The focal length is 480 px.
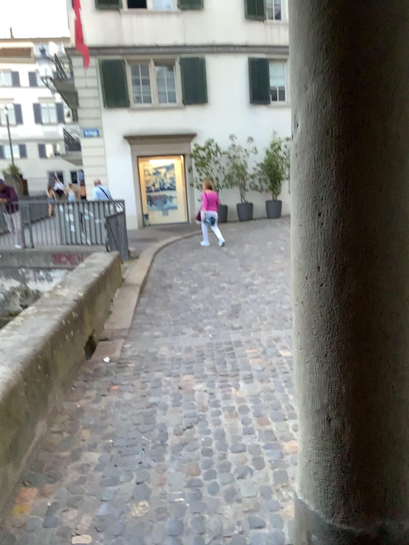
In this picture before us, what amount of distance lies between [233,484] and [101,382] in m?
1.82

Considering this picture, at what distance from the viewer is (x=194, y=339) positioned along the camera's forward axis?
15.5 ft

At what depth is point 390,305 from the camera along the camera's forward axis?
1352mm

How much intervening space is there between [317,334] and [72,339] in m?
3.18

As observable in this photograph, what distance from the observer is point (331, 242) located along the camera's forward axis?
135 centimetres

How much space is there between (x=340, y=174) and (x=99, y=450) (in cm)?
228

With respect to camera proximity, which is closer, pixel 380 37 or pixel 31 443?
pixel 380 37

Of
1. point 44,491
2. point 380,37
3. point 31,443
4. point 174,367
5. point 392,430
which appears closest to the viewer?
point 380,37

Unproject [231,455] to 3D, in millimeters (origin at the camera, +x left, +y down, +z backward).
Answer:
(-149, 1018, -2684)

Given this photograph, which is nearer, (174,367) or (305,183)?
(305,183)

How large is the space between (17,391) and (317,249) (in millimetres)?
1982

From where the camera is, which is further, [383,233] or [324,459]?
[324,459]

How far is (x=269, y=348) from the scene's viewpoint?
428 centimetres

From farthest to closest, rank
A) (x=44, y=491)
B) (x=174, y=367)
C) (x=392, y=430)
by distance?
(x=174, y=367) > (x=44, y=491) > (x=392, y=430)

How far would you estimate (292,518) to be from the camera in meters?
1.76

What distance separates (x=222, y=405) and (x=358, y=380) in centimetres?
206

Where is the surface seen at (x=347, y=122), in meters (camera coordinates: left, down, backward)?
(-0.38, -0.40, -1.28)

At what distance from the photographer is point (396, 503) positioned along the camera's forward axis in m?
1.46

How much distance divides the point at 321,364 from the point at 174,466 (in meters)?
1.51

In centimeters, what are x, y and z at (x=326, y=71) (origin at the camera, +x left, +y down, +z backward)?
(-33, -54, -128)

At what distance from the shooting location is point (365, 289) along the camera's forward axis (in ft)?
4.38

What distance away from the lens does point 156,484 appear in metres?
2.47

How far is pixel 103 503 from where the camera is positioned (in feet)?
7.76
